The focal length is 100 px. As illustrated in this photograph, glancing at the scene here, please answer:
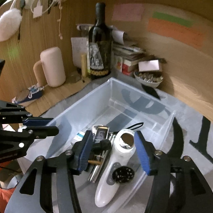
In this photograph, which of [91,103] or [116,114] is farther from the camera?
[116,114]

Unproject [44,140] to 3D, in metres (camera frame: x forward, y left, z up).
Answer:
(0.198, 0.150, -0.080)

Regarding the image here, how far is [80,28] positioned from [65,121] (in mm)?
368

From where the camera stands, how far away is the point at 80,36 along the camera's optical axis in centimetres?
36.7

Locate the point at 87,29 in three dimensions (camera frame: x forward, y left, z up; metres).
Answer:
(0.295, 0.078, 0.290)

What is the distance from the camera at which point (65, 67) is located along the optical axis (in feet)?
1.33

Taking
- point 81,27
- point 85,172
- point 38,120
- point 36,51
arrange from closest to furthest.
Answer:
point 38,120 < point 85,172 < point 36,51 < point 81,27

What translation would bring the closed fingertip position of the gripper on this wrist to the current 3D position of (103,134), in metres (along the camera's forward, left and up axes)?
(0.058, 0.015, -0.014)

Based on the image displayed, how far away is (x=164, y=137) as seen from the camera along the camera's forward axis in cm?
12.9

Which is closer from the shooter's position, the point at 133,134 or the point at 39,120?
the point at 39,120

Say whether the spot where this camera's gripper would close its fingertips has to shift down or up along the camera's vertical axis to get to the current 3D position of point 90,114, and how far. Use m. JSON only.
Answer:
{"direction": "up", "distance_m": 0.022}

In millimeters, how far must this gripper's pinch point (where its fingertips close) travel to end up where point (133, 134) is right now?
62

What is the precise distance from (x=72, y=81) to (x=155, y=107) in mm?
337

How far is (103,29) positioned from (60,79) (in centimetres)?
24.1

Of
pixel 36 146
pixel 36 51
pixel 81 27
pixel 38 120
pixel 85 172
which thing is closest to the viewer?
pixel 38 120

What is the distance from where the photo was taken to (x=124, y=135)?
17.2 centimetres

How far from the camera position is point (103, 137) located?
18.0 centimetres

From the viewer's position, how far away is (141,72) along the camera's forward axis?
324 mm

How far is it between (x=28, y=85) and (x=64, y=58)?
0.637 feet

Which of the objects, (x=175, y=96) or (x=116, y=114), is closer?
(x=116, y=114)

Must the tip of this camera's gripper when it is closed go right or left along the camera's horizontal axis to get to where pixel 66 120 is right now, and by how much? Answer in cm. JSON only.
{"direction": "left", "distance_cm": 8.1}

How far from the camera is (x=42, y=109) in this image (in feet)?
0.94

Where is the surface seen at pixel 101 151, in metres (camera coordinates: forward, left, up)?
(0.155, 0.009, -0.075)

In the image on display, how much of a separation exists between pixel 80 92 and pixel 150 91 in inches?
9.05

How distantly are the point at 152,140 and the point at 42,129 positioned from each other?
0.21 meters

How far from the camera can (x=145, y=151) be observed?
0.245 ft

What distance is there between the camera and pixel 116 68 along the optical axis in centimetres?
35.1
